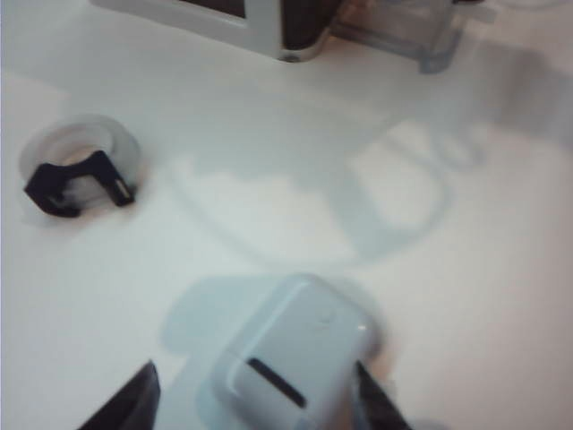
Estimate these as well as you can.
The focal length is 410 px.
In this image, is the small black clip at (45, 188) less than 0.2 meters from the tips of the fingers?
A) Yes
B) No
A) Yes
